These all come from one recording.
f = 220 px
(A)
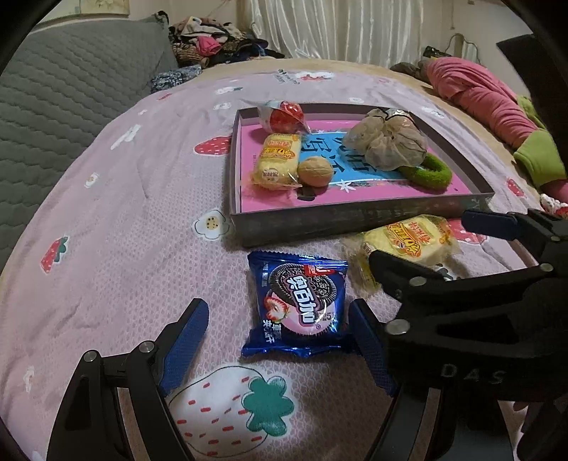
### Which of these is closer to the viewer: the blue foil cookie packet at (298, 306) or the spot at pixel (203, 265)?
The blue foil cookie packet at (298, 306).

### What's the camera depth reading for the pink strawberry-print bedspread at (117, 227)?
~18 cm.

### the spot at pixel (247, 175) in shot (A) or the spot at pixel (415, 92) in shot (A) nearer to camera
The spot at pixel (247, 175) in shot (A).

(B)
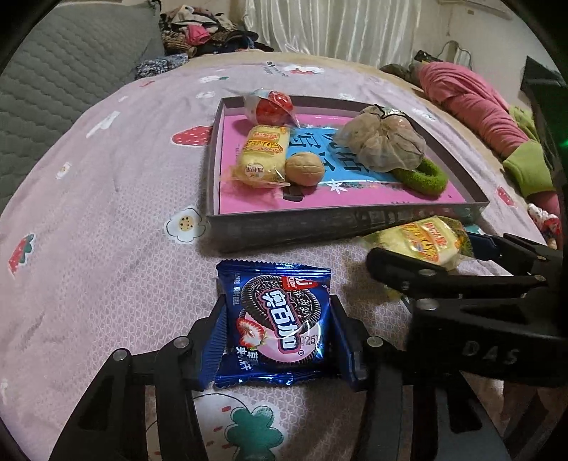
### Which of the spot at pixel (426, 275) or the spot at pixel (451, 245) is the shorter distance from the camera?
The spot at pixel (426, 275).

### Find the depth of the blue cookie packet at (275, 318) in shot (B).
~10 cm.

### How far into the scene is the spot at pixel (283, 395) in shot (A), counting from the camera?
~10 cm.

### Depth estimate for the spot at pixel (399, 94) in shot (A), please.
~45 cm.

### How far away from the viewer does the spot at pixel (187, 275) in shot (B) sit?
~13 cm.

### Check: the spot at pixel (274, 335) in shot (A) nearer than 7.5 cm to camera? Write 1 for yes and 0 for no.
0

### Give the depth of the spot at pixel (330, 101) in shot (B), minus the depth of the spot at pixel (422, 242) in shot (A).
14 cm.

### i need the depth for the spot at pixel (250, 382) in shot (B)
~9 cm.

